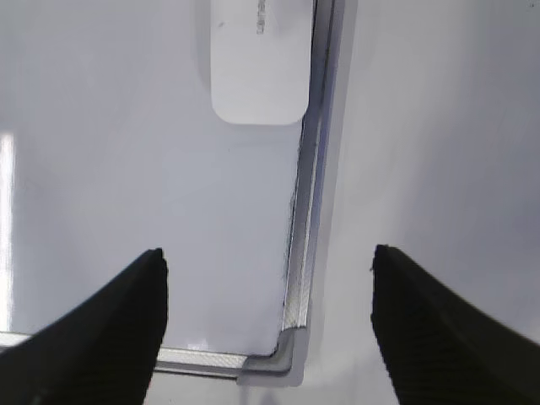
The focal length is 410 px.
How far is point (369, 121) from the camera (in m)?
0.30
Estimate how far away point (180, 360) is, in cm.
31.7
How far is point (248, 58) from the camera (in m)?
0.27
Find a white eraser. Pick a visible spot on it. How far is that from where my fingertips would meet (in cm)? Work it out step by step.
Where the fingertips would meet: at (267, 273), depth ~ 12.1 cm
White eraser: at (261, 37), depth ~ 27.0 cm
Ahead = object depth - fingertip depth = 27.0 - 12.1 = 14.9 cm
Right of the fingertips ~ -0.5 cm
Down from the fingertips ~ -12.3 cm
Total distance = sqrt(ahead**2 + right**2 + down**2) = sqrt(14.9**2 + (-0.5)**2 + (-12.3)**2) = 19.3 cm
